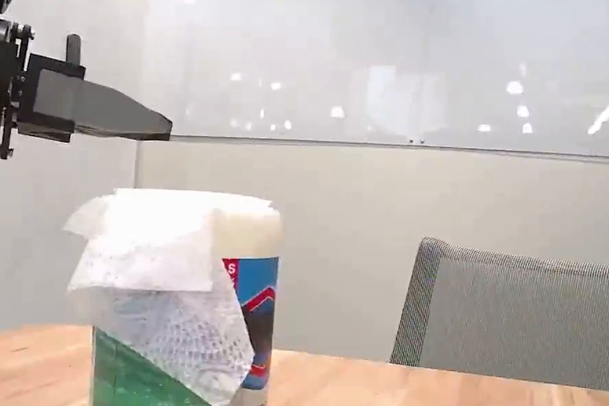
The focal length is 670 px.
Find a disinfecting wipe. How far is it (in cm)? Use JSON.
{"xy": [175, 275], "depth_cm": 32.7}
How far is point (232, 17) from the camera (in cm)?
294.9
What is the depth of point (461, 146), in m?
2.579
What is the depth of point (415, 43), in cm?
263.8
